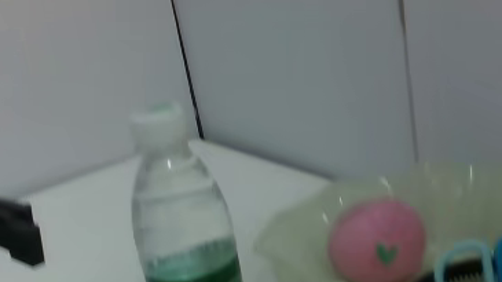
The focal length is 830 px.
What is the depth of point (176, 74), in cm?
102.0
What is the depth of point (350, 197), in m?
0.634
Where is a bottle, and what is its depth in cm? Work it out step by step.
Location: (190, 270)
Edges: (139, 257), (234, 238)
Apparent size = √((234 − 139)² + (257 − 238)²) = 97 px
Physical size ≈ 5.8 cm
Depth = focal length × physical size ÷ apparent size = 830 × 5.8 ÷ 97 = 49.6 cm
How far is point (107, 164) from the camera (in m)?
1.010
